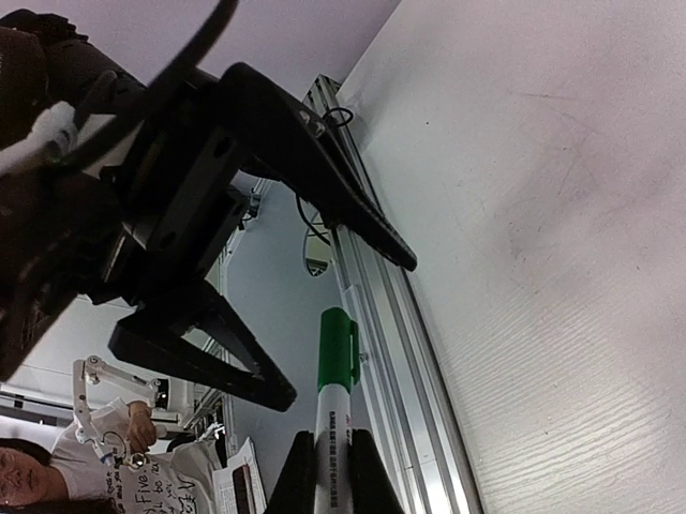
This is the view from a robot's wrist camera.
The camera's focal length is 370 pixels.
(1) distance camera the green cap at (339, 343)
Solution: 128 millimetres
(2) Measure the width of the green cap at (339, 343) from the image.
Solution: 14 millimetres
